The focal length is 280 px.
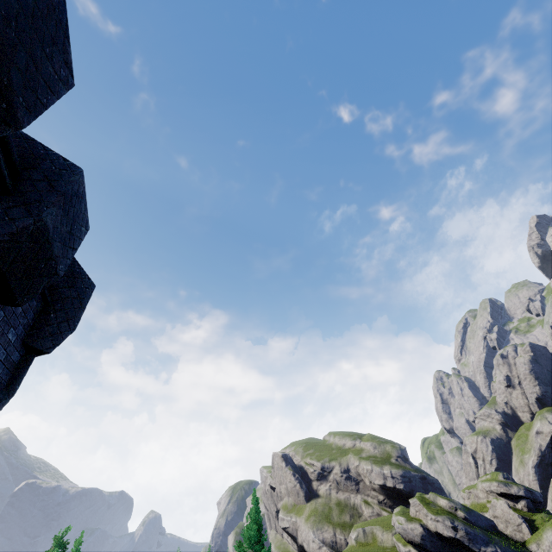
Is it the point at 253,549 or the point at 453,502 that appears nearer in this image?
the point at 253,549

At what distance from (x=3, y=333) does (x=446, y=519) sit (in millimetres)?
56435

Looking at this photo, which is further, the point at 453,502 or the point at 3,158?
the point at 453,502

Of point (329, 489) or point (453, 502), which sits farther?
point (329, 489)

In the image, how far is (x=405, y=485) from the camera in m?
59.9

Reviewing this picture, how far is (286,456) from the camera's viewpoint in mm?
75562

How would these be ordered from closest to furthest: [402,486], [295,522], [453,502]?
[453,502] → [402,486] → [295,522]

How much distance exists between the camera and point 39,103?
2793 mm

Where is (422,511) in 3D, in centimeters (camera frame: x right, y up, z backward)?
(2216, -3576, -4184)

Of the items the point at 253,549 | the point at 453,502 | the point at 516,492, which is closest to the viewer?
the point at 253,549

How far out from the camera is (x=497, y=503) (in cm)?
4391

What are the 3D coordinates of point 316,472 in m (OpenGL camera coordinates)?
(10.24, -50.08, -70.44)

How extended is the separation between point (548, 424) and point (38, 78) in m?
103

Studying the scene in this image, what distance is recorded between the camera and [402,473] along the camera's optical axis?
61438 millimetres

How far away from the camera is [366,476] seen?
65000 mm

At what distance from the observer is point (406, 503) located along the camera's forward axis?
60.4m

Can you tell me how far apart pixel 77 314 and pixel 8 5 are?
5.24 m

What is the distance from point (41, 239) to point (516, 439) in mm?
106729

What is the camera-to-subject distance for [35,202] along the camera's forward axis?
354 cm

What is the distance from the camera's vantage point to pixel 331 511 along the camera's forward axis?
62.2m

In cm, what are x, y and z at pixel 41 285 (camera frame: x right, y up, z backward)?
(-350, -15, -412)

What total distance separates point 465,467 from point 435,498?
4706 centimetres

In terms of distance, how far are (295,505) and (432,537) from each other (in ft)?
129
